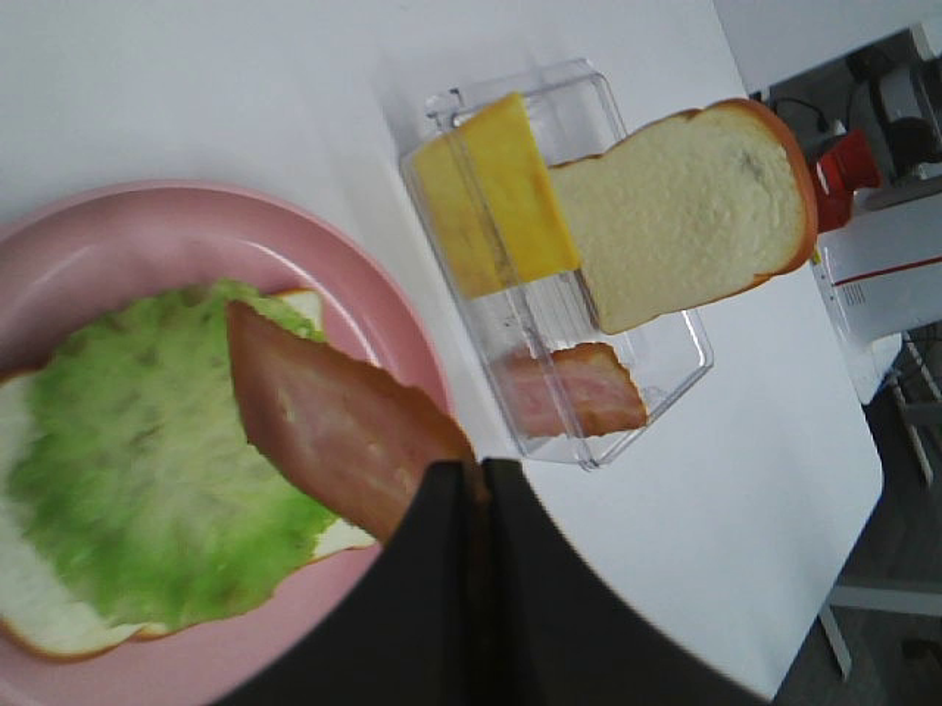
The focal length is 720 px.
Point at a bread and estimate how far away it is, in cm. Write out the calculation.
Pixel: (695, 209)
Endpoints: (661, 119), (720, 298)
Apparent span = sqrt((720 - 661)**2 + (298 - 119)**2) = 188 px
Actual span ~ 9.9 cm
Depth = focal length * actual span / apparent span = 720 * 9.9 / 188 = 37.9 cm
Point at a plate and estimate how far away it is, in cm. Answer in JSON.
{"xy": [103, 249], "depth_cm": 25.8}
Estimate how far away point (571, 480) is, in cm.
41.1
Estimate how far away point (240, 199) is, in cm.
27.6
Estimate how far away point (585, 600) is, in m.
0.077
